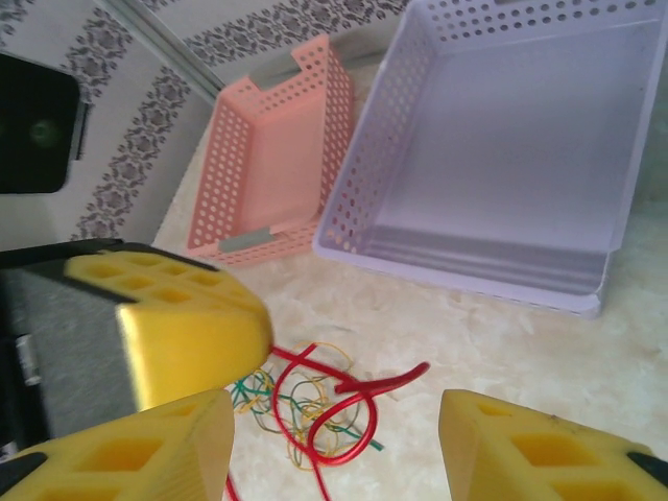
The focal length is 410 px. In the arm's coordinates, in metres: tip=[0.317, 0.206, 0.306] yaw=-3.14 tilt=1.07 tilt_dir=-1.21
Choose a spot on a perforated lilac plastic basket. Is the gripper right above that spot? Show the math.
Perforated lilac plastic basket: at (485, 182)
Spot straight below the gripper: (542, 462)
Gap right in the picture ≈ 0.008 m (as if seen from straight overhead; perspective puts the point's pixel left of the landing spot)
Gap up in the picture ≈ 0.259 m
Picture right, in the arm's axes = (cos(yaw), sin(yaw)) = (cos(-3.14), sin(-3.14)) = (-1.000, -0.002)
Picture up, in the arm's axes = (-sin(yaw), cos(yaw)) = (0.002, -1.000)
Move = gap right · picture right + gap up · picture up = 0.008 · (-1.000, -0.002) + 0.259 · (0.002, -1.000) = (-0.007, -0.259) m
New position = tip + move = (0.317, 0.206) + (-0.007, -0.259) = (0.310, -0.053) m
Length of the move = √((-0.007)² + (-0.259)²) = 0.259 m
Lined up (within 0.02 m)? 0.259 ≥ 0.02, so no
